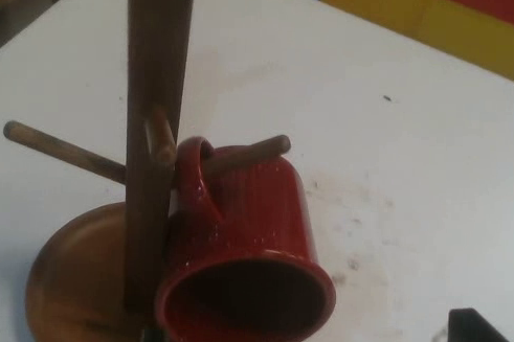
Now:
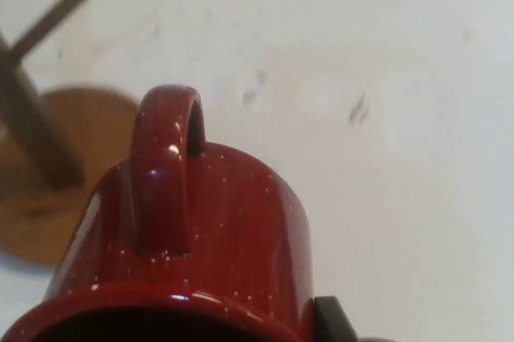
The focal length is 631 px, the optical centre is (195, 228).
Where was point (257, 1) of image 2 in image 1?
[368, 198]
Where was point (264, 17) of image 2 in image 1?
[372, 215]
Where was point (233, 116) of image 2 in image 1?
hidden
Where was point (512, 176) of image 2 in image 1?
out of view
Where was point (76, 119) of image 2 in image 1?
hidden
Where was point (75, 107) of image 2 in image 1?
hidden
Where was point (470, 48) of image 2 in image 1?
out of view
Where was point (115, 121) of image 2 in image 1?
hidden
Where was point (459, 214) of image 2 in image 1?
out of view
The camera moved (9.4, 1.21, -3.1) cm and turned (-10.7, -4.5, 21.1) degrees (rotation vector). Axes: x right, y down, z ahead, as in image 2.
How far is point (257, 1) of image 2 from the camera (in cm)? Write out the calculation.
In image 1: (368, 198)
Lens distortion: small
With the camera's turn undone = (368, 198) rotated by (10.7, 4.5, -21.1) degrees = (383, 3)
Shift in x = 383 - 257 = 126 px
Pixels from centre = 383 - 195 = 188 px
Depth = (focal length * move right - pixels from centre * move ahead) / shift = (631 * 9.4 - 188 * (-3.1)) / 126 = (5931.4 - (-582.8)) / 126 = 6514.2 / 126 = 51.7 cm
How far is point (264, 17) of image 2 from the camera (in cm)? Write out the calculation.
In image 1: (372, 215)
Lens distortion: small
With the camera's turn undone = (372, 215) rotated by (10.7, 4.5, -21.1) degrees = (392, 19)
Shift in x = 392 - 264 = 128 px
Pixels from centre = 392 - 195 = 197 px
Depth = (focal length * move right - pixels from centre * move ahead) / shift = (631 * 9.4 - 197 * (-3.1)) / 128 = (5931.4 - (-610.7)) / 128 = 6542.1 / 128 = 51.1 cm
